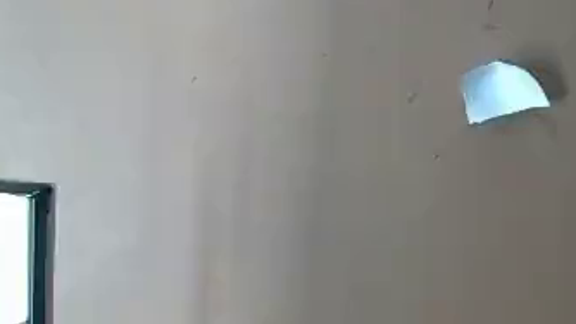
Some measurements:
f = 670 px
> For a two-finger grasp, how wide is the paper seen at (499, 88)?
6.0 cm
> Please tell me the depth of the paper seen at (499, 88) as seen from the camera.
56.7 cm
